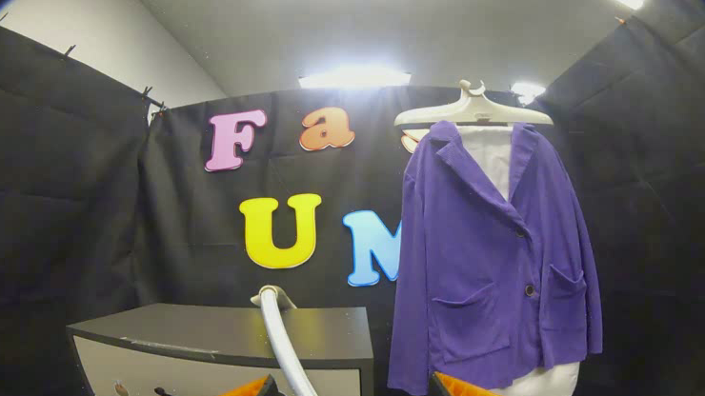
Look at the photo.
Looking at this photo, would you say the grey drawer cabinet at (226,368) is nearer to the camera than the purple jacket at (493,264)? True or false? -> true
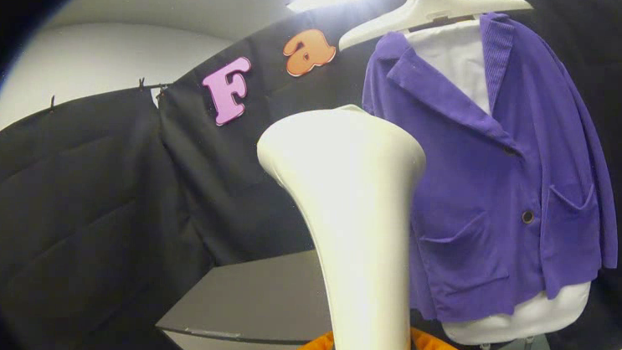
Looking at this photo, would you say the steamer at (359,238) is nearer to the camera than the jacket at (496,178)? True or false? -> true
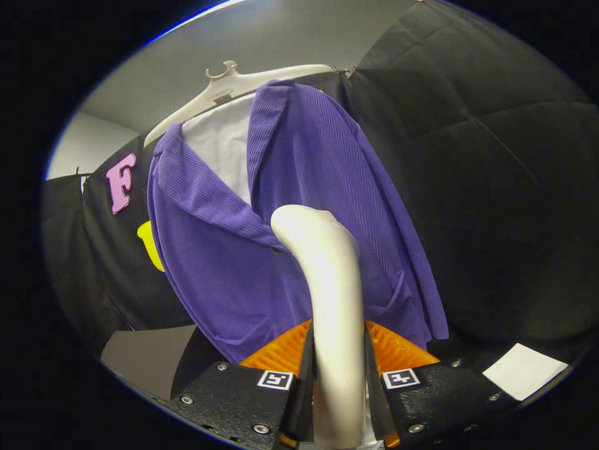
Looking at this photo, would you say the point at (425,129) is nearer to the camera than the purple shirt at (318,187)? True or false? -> false
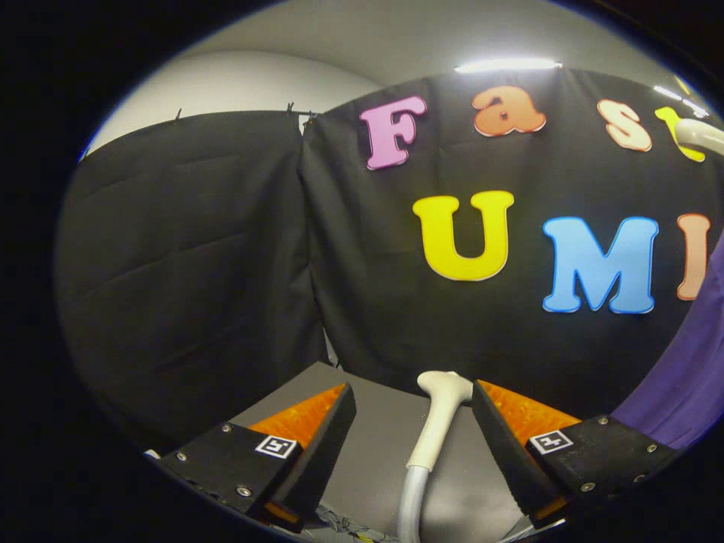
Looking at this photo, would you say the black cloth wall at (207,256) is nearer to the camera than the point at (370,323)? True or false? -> true
